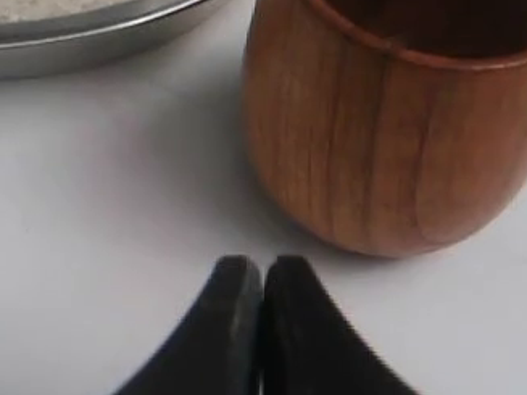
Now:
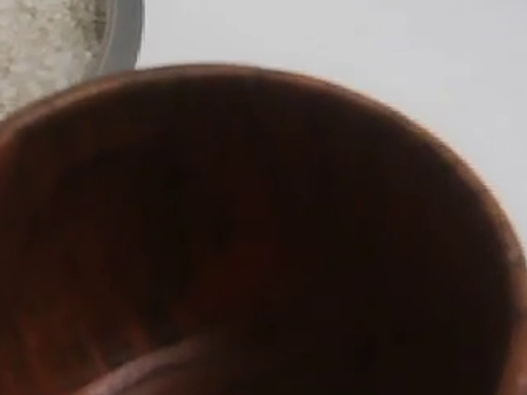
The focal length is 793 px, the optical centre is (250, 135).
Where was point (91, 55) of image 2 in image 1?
out of view
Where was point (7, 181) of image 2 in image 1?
out of view
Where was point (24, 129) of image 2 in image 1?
out of view
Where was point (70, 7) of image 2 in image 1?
out of view
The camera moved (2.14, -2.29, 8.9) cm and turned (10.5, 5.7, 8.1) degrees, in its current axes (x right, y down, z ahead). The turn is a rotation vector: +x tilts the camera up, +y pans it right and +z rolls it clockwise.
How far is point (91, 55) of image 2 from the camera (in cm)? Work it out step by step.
In image 1: out of view, so can't triangulate
Estimated depth ≈ 19.2 cm
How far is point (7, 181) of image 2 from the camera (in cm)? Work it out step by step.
In image 1: out of view, so can't triangulate
Estimated depth ≈ 9.6 cm
